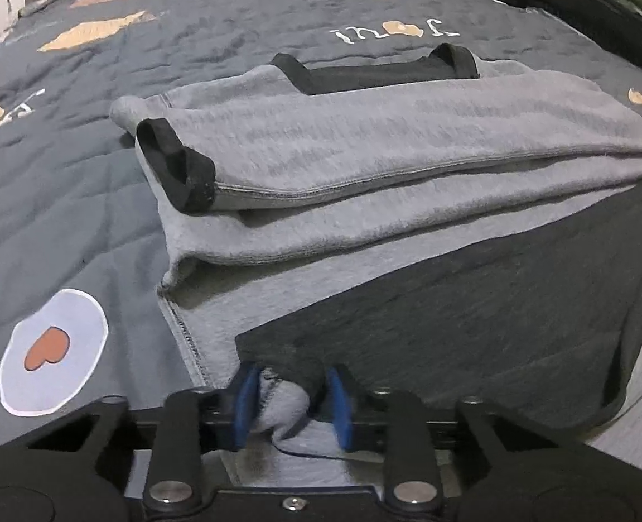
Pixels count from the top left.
what depth is the spot at pixel [4, 99] at
I need it in centimeters.
39.9cm
what depth is the spot at pixel [276, 441] at
I need it in centimeters.
13.6cm
what depth is the spot at pixel [347, 421] at
I need it in centimeters.
9.8cm
